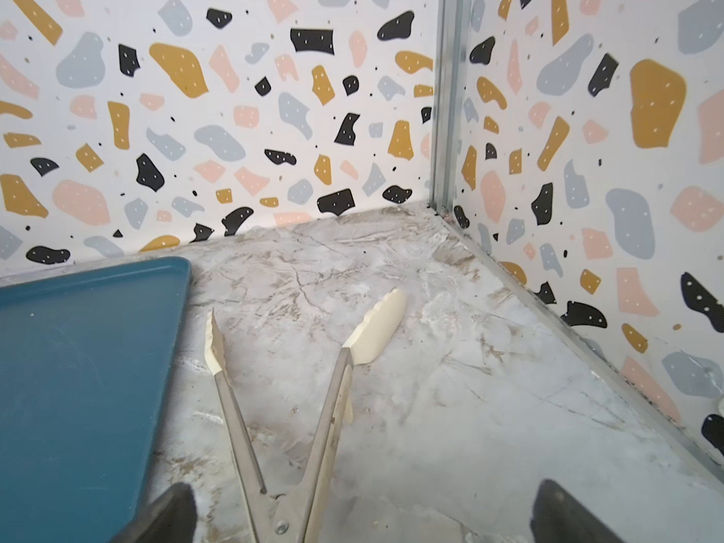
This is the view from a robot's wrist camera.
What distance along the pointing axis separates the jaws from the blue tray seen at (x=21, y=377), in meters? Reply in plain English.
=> Around 0.168 metres to go.
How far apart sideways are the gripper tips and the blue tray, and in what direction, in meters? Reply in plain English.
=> About 0.276 metres left.
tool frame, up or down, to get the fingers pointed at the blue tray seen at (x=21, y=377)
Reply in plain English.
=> Go down.
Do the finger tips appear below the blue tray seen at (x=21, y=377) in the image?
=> Yes.
